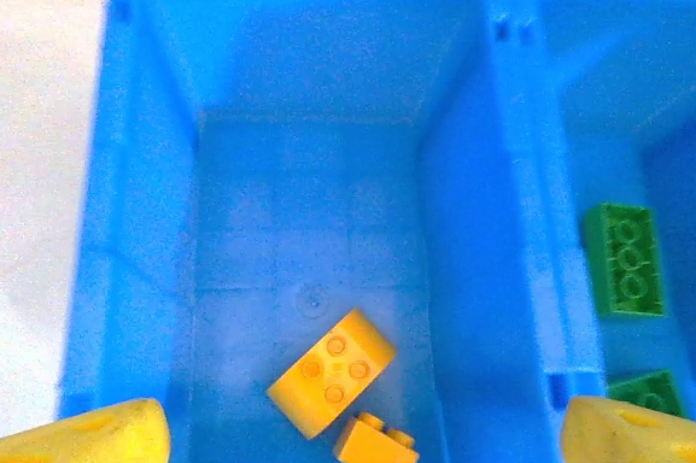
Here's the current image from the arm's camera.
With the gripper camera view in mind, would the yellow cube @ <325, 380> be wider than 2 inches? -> no
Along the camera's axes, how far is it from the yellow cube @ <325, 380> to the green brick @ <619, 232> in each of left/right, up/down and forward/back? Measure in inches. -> 6.5 to the right / 2.8 up / 1.8 forward
